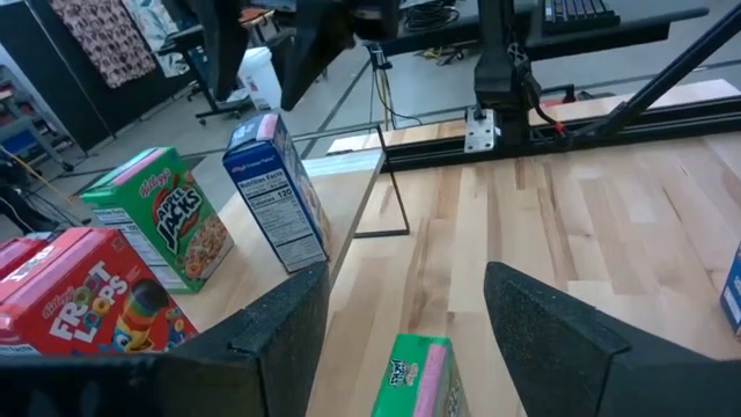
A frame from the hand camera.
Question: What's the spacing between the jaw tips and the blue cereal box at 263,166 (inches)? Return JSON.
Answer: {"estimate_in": 7.7}

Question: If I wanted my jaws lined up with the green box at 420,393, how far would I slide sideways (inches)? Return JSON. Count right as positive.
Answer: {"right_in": 0.8}

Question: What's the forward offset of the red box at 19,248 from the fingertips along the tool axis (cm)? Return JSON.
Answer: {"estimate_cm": 11.9}

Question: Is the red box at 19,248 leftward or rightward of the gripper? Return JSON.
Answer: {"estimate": "left"}

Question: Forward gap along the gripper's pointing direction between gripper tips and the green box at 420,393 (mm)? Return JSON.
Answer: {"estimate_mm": 90}

